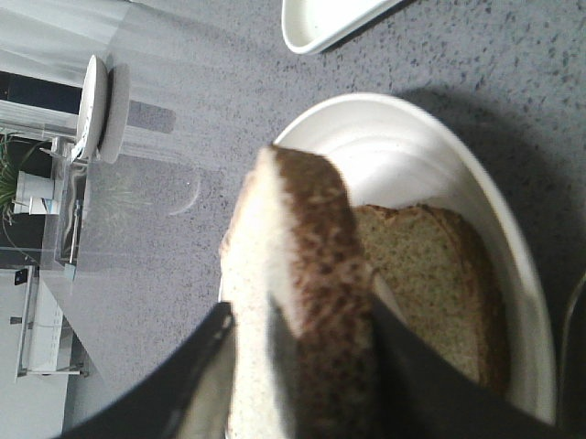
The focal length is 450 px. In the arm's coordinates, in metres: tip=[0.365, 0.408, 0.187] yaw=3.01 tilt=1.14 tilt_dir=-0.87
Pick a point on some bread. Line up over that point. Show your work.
Bread: at (428, 253)
Where the gripper would land: (301, 332)
Gap right in the image ≈ 0.002 m
Gap up in the image ≈ 0.024 m
Image right, in the arm's axes = (cos(yaw), sin(yaw)) = (cos(3.01), sin(3.01)) = (-0.991, 0.131)
Image up, in the arm's axes = (-sin(yaw), cos(yaw)) = (-0.131, -0.991)
Move = gap right × image right + gap up × image up = 0.002 × (-0.991, 0.131) + 0.024 × (-0.131, -0.991) = (-0.005, -0.024) m
Target = tip + move = (0.365, 0.408) + (-0.005, -0.024) = (0.360, 0.384) m
Distance to move = √((-0.005)² + (-0.024)²) = 0.025 m
Lined up to begin with (within 0.02 m)? 0.025 ≥ 0.02, so no
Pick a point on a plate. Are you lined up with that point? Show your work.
Plate: at (397, 159)
Where the gripper would land: (301, 332)
Gap right in the image ≈ -0.017 m, ignoring height (the point only appears right of the landing spot because of the viewpoint)
Gap up in the image ≈ 0.066 m
Image right, in the arm's axes = (cos(yaw), sin(yaw)) = (cos(3.01), sin(3.01)) = (-0.991, 0.131)
Image up, in the arm's axes = (-sin(yaw), cos(yaw)) = (-0.131, -0.991)
Move = gap right × image right + gap up × image up = -0.017 × (-0.991, 0.131) + 0.066 × (-0.131, -0.991) = (0.008, -0.068) m
Target = tip + move = (0.365, 0.408) + (0.008, -0.068) = (0.373, 0.340) m
Distance to move = √(0.008² + (-0.068)²) = 0.068 m
Lined up (within 0.02 m)? 0.068 ≥ 0.02, so no
